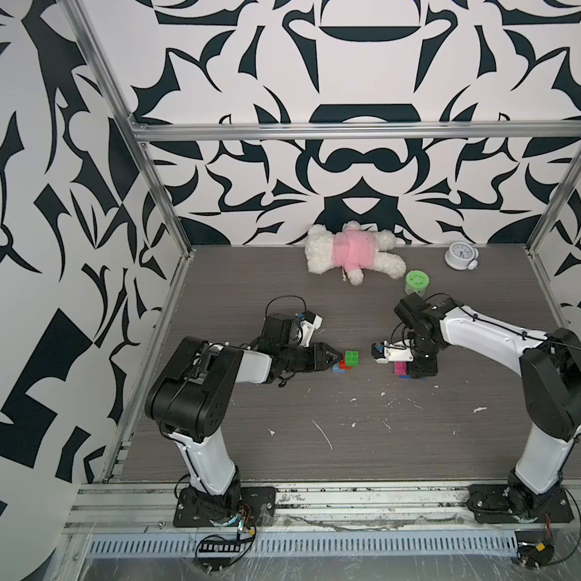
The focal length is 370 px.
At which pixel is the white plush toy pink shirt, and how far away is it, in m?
(352, 251), 1.098 m
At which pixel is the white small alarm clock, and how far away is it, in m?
(462, 255), 1.160 m
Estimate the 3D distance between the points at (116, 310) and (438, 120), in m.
0.951
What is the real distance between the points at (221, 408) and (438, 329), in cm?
38.9
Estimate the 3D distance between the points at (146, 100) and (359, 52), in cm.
53.1
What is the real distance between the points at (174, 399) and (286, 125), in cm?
74.5
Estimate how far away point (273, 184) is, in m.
1.099
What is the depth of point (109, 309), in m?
0.892
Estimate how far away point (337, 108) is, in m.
0.931
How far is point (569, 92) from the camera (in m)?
0.890
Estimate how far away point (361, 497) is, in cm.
76.7
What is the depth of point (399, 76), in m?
0.861
